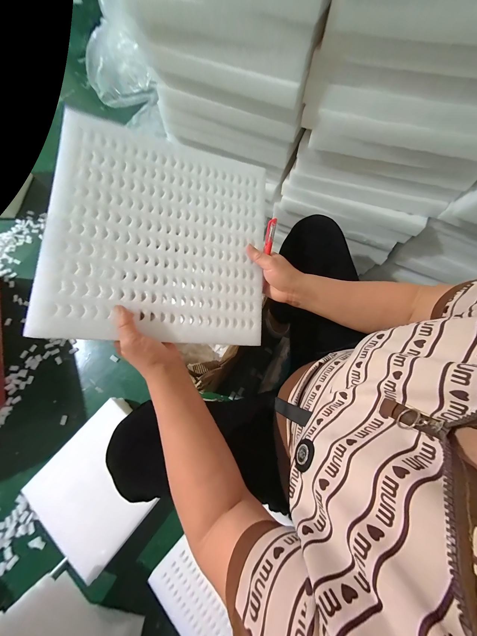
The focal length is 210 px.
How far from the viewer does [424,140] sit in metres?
0.36

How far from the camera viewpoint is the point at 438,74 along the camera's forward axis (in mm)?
290

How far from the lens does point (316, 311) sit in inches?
15.18

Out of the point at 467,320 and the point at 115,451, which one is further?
the point at 115,451

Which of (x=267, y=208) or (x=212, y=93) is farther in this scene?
(x=267, y=208)

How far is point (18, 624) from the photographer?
41.3 centimetres

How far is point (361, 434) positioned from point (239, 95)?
587 mm

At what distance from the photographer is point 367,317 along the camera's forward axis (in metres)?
0.35

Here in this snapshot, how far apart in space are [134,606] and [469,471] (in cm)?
96.4

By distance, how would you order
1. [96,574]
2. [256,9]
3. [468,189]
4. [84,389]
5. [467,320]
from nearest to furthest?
[467,320] < [256,9] < [468,189] < [96,574] < [84,389]

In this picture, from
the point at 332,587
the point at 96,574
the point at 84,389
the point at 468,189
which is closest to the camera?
the point at 332,587

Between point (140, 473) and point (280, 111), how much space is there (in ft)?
2.27

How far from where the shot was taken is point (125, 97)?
1.23 metres

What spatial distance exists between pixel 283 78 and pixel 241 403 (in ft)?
2.13

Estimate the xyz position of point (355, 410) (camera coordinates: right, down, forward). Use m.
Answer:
(0.135, 0.106, 0.240)

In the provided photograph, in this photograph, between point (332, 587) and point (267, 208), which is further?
point (267, 208)

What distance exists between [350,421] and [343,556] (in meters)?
0.11

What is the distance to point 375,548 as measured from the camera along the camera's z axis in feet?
0.45

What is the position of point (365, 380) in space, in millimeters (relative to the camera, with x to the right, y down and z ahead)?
(151, 75, 249)

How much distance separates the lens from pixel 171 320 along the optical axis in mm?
338

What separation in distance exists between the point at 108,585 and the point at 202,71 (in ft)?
4.18

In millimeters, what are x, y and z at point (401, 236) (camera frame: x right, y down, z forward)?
(398, -198, 508)

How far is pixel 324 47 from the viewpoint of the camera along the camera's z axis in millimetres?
327
